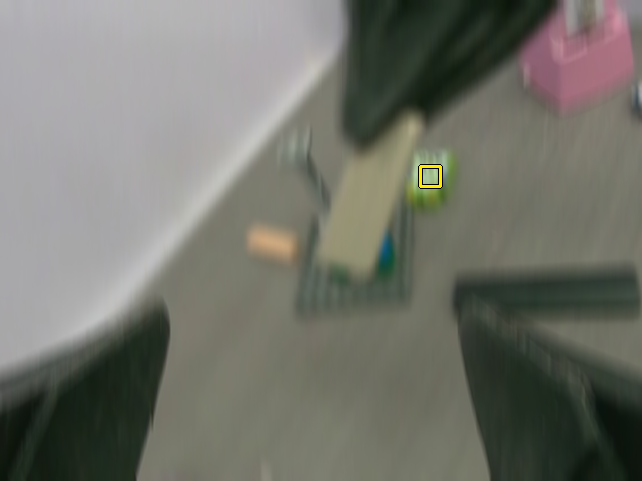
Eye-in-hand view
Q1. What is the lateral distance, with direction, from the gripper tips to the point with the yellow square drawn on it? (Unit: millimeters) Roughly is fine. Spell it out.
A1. Right one hundred fifteen millimetres.

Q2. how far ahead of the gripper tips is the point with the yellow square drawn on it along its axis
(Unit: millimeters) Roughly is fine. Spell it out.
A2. Three hundred forty-one millimetres.

